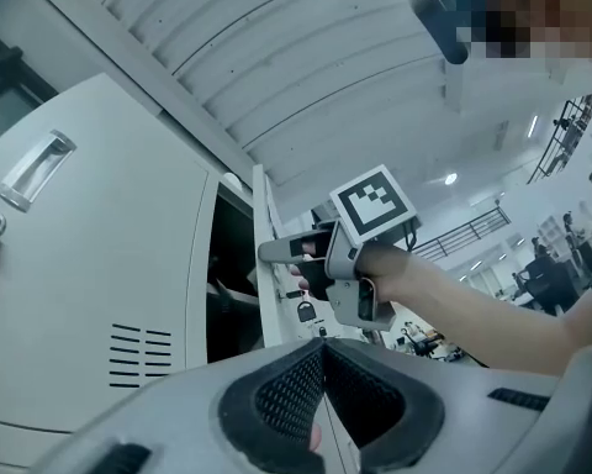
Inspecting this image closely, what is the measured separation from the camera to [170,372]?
154 mm

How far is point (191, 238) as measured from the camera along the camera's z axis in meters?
0.271

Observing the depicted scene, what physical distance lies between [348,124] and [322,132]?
22.2 cm

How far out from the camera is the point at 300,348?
0.091m

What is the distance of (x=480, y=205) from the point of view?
4.673m

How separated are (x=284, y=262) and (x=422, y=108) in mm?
1858

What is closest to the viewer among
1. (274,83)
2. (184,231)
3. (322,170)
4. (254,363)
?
(254,363)

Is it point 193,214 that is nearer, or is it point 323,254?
point 323,254

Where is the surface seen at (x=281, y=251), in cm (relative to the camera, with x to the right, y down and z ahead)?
(-1.7, 1.7, 22.3)

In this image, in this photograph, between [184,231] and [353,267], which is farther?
[184,231]

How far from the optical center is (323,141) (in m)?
1.448

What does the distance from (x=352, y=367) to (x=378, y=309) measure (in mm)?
118

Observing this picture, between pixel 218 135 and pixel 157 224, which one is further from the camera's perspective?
pixel 218 135

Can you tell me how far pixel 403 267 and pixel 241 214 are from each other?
416 mm

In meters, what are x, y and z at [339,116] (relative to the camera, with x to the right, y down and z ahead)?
(0.315, -0.940, 1.286)

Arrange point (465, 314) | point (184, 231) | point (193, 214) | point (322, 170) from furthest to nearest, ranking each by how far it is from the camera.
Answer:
point (322, 170)
point (193, 214)
point (184, 231)
point (465, 314)

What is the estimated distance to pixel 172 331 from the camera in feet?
0.595

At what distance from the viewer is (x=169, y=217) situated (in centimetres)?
24.9

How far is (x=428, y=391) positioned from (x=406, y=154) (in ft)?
6.059

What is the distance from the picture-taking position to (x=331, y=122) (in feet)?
4.337

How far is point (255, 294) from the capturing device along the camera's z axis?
47.5 cm

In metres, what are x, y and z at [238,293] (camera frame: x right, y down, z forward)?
(-0.121, 0.116, 0.377)

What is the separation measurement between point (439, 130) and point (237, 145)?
1.752 meters
